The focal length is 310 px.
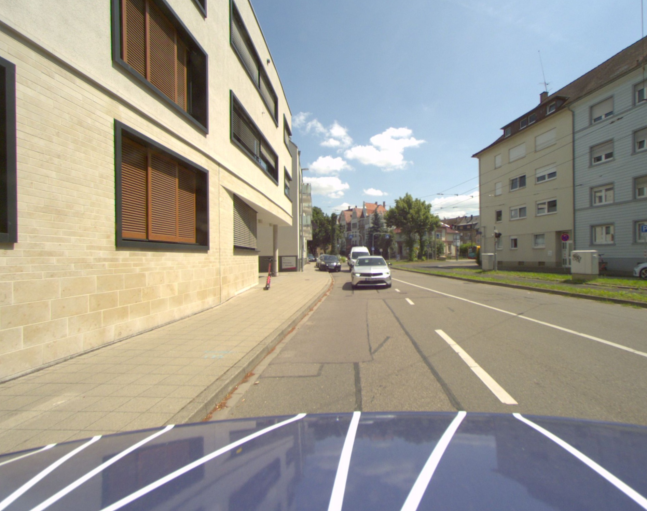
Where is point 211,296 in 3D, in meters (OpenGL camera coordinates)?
(-2.88, -1.09, -8.61)

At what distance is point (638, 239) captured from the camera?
18.5m

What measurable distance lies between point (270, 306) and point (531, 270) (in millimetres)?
26470

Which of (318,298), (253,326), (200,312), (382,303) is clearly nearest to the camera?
(253,326)

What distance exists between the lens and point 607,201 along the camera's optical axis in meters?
20.7

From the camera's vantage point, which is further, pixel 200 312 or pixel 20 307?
pixel 200 312

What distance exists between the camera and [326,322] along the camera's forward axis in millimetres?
7851

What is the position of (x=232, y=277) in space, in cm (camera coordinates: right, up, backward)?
(-284, -71, -1043)

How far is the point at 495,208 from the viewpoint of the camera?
32.7 m

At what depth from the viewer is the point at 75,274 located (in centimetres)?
480

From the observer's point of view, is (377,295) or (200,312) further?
(377,295)

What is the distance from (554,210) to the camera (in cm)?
2520

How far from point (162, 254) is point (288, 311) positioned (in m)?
3.57

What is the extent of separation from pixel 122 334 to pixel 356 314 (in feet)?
17.9

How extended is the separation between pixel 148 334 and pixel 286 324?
104 inches

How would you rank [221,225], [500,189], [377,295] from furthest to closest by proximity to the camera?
[500,189]
[377,295]
[221,225]

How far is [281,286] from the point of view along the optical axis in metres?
15.1

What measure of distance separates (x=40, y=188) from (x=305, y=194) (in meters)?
25.7

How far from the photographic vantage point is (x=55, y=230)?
4.54 m

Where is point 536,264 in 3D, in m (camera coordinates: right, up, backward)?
(20.01, -0.87, -26.92)

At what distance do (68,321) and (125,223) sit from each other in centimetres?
201

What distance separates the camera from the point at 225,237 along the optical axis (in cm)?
964

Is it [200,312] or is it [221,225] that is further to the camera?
[221,225]
